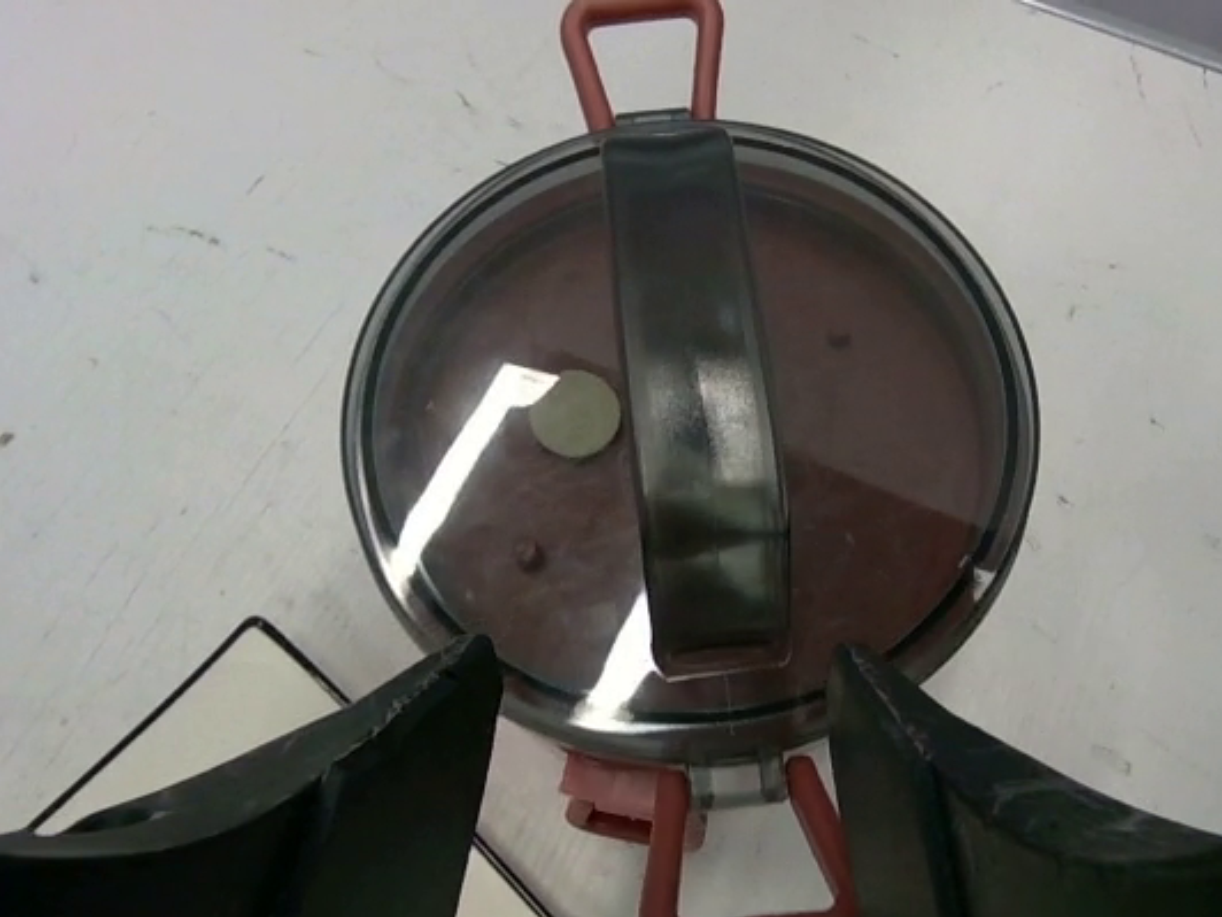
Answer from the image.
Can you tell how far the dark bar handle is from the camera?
14.4 centimetres
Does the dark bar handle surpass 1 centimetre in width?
yes
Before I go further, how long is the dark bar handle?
10.2 centimetres
